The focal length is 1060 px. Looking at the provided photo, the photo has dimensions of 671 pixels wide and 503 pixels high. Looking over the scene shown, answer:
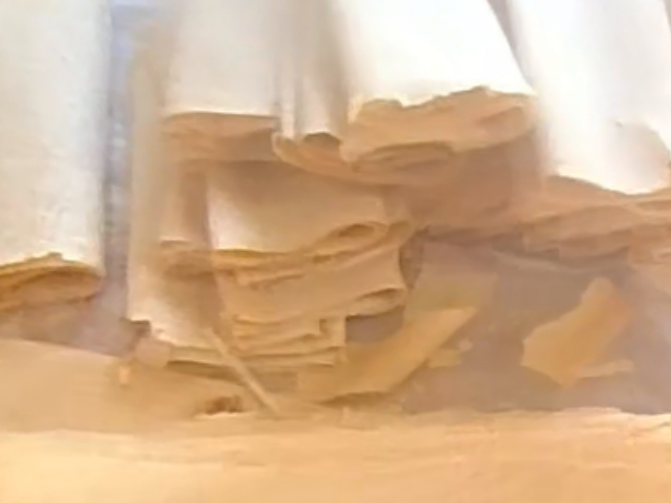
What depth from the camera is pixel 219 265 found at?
617mm

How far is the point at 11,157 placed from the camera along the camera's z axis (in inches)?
26.74

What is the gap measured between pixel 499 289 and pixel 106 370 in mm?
231

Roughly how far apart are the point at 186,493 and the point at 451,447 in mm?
136

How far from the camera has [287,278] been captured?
622 mm

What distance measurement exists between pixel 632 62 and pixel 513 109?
9.4 cm

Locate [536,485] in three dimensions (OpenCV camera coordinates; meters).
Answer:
(0.101, 0.117, 0.514)

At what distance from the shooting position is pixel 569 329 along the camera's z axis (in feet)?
1.993

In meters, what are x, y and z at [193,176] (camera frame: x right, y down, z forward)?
(-0.079, -0.041, 0.644)

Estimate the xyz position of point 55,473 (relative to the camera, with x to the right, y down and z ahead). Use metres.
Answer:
(-0.135, 0.110, 0.536)

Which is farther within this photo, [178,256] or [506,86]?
[178,256]

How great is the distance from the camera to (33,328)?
2.163 ft

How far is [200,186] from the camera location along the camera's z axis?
2.117 ft

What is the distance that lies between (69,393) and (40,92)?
9.10 inches

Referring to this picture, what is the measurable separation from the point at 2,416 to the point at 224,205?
0.543 feet

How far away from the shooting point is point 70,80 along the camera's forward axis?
29.81 inches

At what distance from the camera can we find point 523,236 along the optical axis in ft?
2.127

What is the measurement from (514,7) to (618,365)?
22.2 centimetres

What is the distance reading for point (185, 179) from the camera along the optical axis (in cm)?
64.6
